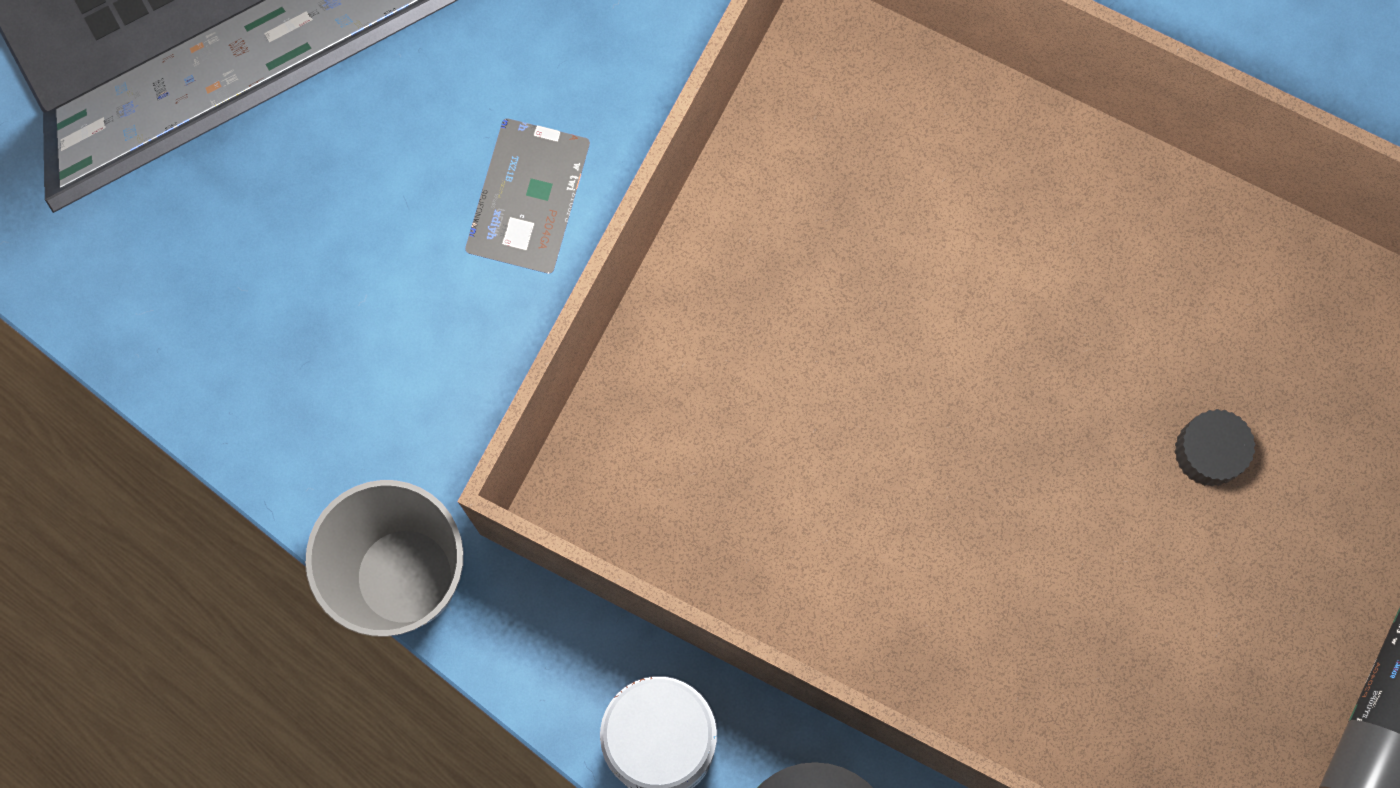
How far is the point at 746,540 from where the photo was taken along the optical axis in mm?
1216

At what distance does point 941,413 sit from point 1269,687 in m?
0.24

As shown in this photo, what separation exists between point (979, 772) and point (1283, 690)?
223 millimetres

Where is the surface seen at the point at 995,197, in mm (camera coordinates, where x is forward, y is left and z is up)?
(1259, -174, 116)

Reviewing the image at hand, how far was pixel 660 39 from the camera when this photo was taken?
1282 millimetres

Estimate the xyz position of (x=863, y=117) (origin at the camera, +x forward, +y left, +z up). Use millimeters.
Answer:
(1269, -97, 164)

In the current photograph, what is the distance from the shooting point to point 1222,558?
1.22 metres

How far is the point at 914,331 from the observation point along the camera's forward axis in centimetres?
124.2

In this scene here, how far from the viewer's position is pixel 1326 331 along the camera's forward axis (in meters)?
1.24

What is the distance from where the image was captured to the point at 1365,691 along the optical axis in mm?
1166

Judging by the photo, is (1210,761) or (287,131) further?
(287,131)

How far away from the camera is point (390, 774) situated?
2117 mm

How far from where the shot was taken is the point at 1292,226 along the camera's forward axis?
4.119ft

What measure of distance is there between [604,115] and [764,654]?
363mm

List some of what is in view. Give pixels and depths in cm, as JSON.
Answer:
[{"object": "card", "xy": [527, 196], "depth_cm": 126.1}, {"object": "jar", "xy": [658, 734], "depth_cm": 108.1}]

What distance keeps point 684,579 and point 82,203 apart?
16.52 inches
